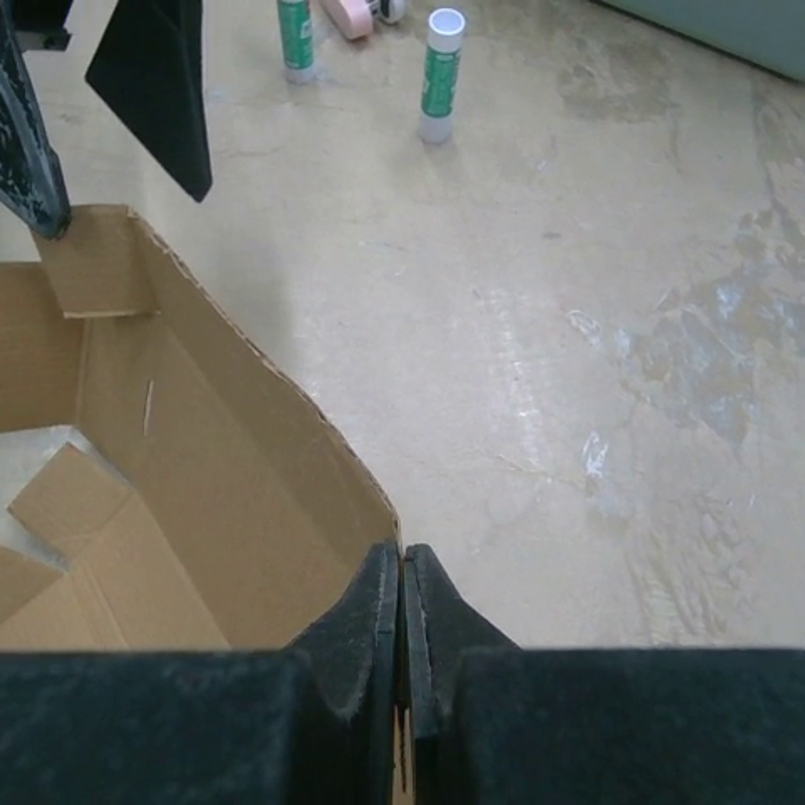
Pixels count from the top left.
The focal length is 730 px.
The paper box @ x=190, y=438, left or right of the fingertips, and how much? Reply in plain English.
The off-center distance of the paper box @ x=190, y=438 from the gripper centerline is 3.3 inches left.
Is the paper box @ x=190, y=438 still farther away than 2 inches along the line the tool tip is pointing? (yes/no)
yes
